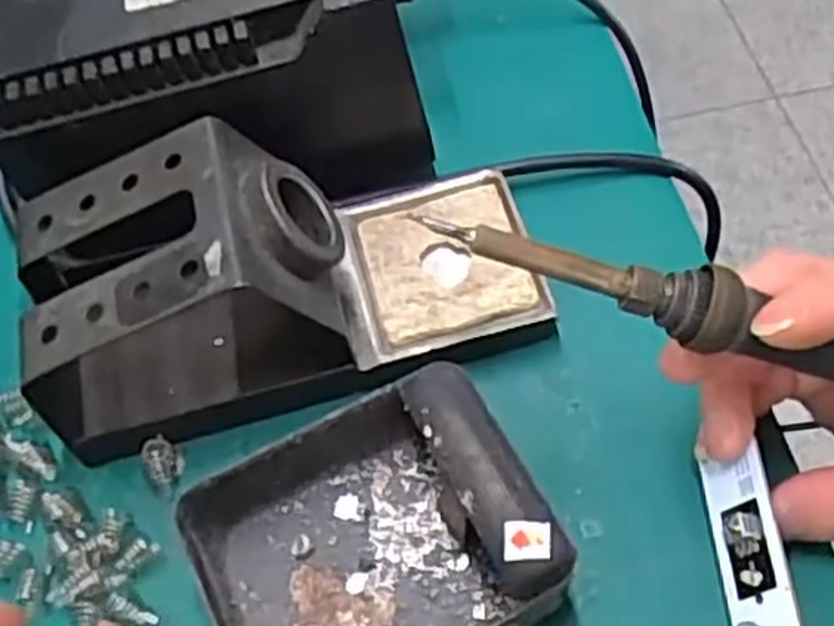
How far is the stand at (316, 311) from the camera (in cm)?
31.3
